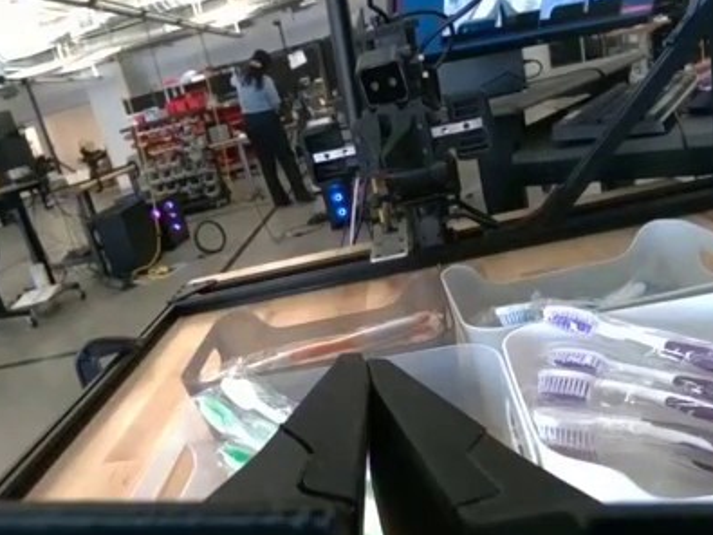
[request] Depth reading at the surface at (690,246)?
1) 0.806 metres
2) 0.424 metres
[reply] 2) 0.424 metres
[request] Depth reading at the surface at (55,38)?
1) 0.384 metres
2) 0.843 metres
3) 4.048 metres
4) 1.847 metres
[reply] 3) 4.048 metres
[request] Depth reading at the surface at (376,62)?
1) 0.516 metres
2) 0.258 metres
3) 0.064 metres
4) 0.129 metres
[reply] 1) 0.516 metres
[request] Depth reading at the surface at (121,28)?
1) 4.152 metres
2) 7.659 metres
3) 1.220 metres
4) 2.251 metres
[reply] 1) 4.152 metres
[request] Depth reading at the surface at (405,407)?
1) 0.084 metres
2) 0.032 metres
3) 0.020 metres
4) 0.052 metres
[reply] 1) 0.084 metres
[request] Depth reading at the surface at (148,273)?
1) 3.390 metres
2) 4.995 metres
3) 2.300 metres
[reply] 1) 3.390 metres
